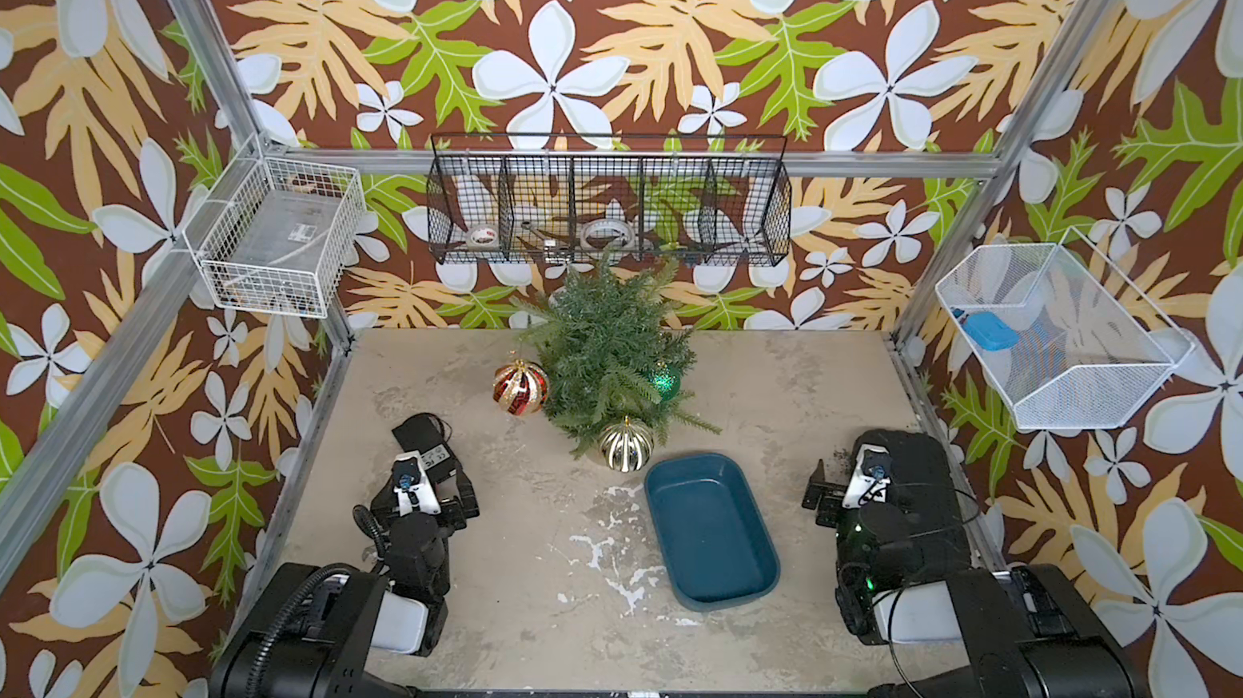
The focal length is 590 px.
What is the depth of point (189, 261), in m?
0.746
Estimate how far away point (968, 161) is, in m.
0.965
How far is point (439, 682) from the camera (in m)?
0.815
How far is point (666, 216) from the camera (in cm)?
100.9
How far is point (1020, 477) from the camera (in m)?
0.933
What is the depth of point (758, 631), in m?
0.860
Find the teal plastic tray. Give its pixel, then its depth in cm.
(714, 538), 94.7 cm
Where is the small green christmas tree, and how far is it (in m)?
(614, 356), 0.831 m
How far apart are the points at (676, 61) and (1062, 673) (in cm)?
83.7
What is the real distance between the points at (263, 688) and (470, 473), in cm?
59.4
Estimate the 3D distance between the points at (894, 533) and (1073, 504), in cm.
34.7
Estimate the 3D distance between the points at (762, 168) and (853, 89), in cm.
16.3
